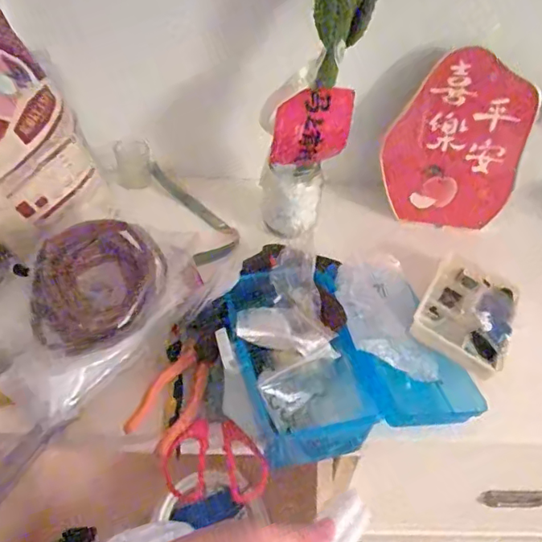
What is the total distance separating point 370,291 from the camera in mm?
543

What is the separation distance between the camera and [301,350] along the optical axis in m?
0.46

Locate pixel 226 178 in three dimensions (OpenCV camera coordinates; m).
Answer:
(-0.074, -0.153, 0.842)

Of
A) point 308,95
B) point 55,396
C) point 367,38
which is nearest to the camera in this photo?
point 55,396

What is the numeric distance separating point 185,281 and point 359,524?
0.960 feet

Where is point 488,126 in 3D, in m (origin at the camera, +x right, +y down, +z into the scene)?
(0.289, -0.192, 0.674)

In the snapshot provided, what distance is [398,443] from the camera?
2.185 feet

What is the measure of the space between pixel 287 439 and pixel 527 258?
45.8 centimetres

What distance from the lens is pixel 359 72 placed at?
701 millimetres

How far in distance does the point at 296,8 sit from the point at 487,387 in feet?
1.80

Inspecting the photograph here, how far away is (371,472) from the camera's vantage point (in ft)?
2.19

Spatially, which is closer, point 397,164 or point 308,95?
point 308,95

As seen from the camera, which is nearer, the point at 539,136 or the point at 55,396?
the point at 55,396

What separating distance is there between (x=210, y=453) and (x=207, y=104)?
493mm

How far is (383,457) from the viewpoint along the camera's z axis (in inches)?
26.22

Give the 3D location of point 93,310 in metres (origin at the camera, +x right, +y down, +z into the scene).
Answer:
(-0.171, 0.038, 0.490)

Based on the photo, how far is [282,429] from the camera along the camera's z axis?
1.524 feet

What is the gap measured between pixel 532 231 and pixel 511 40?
0.27m

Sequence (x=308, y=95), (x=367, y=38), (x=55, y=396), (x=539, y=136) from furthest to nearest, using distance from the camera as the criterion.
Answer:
(x=539, y=136) > (x=367, y=38) > (x=308, y=95) > (x=55, y=396)

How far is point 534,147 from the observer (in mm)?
782

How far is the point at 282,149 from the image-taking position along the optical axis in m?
0.63

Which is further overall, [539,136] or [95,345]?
[539,136]

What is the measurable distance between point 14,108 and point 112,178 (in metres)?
0.29
